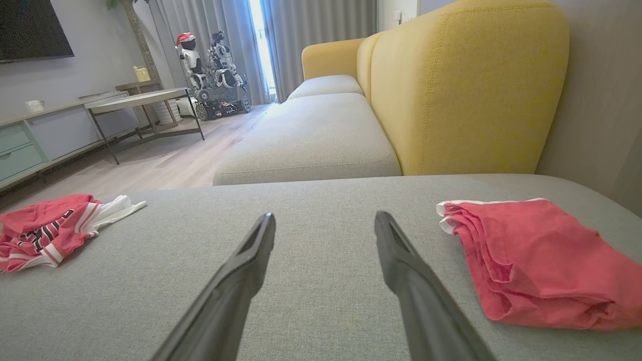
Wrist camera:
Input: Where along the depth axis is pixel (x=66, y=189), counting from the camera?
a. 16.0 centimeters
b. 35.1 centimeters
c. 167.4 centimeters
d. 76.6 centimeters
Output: c
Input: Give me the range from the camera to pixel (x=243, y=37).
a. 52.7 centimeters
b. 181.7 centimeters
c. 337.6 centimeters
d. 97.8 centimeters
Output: c
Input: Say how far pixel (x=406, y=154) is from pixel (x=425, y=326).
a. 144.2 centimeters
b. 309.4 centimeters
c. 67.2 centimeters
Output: c
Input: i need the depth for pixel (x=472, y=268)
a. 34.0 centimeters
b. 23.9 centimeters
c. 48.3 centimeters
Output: b
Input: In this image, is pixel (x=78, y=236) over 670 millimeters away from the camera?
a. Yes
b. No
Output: b
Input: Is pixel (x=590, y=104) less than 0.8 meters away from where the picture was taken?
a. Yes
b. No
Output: a
